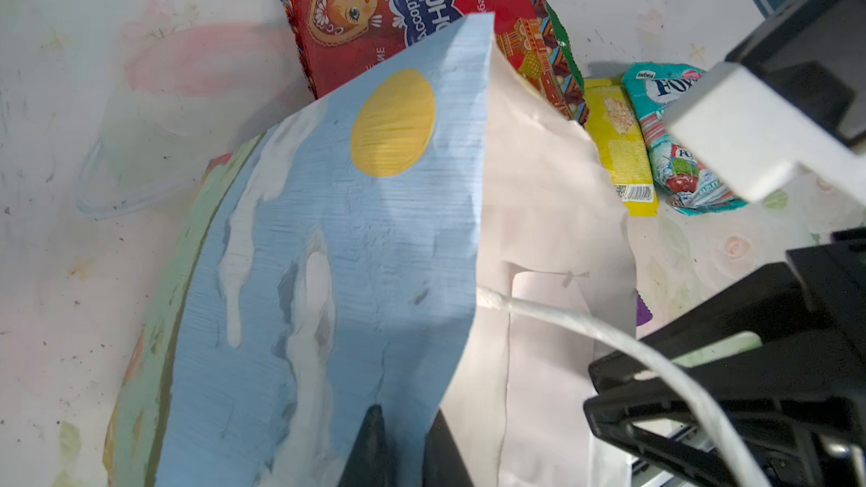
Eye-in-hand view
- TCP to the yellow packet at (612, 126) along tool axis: 0.304 m
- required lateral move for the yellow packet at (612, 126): Right
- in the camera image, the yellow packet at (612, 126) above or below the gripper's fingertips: Above
